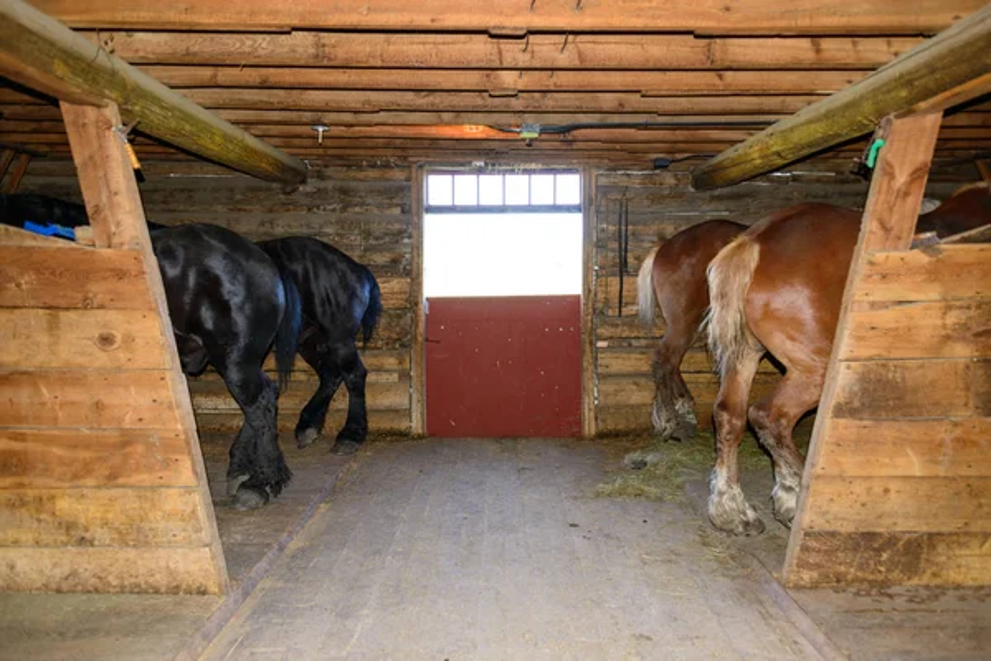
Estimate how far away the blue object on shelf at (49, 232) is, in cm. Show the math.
Opposite edges: (23, 224), (75, 234)
Actual size ≈ 31.9 cm
Size in pixels = √((75 - 23)² + (234 - 224)²) = 53 px
Focal length ≈ 650 px
Distance = focal length · actual size / size in pixels = 650 · 31.9 / 53 = 391.2 cm
